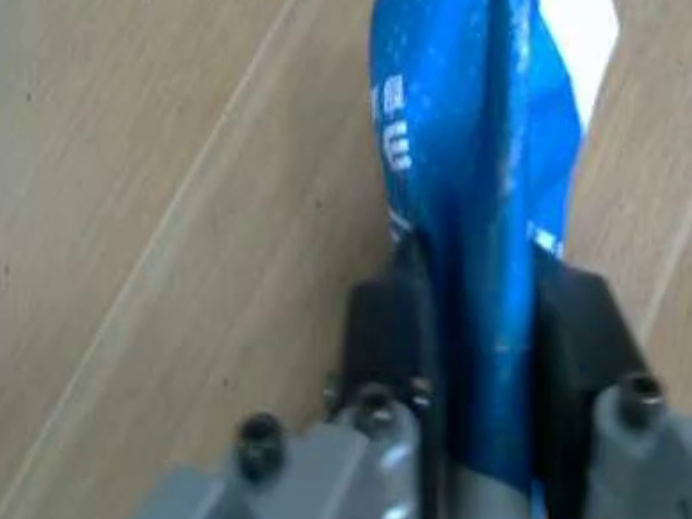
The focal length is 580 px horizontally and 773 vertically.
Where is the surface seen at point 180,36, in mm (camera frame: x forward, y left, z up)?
(219, 60, 61)

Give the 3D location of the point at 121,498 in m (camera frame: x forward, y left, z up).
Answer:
(0.171, 0.063, -0.051)

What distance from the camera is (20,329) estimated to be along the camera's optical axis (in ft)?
0.657

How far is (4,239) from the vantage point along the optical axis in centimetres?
21.5

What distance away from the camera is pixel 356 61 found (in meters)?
0.190

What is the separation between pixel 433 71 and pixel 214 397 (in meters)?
0.097

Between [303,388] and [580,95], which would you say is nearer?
[580,95]

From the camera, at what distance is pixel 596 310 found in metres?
0.097

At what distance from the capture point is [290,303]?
6.78 inches

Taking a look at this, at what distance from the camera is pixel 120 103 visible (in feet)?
0.714

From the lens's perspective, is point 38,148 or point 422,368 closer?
point 422,368

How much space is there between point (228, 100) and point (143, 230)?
4.3 cm

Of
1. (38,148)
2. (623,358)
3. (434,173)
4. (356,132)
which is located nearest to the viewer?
(623,358)

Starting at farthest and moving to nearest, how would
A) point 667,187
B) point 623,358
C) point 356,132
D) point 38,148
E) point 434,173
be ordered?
point 38,148 > point 356,132 > point 667,187 > point 434,173 > point 623,358

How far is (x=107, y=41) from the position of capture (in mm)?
229

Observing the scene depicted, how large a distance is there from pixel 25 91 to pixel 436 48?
0.185 m

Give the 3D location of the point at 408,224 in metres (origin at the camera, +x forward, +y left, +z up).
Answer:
(0.123, -0.014, 0.006)

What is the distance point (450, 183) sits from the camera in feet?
0.384

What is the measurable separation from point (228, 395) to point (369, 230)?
0.054m

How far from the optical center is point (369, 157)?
0.178 m

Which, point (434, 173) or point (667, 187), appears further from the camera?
point (667, 187)

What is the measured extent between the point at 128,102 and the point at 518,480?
0.573ft

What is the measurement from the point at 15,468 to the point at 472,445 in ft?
0.493
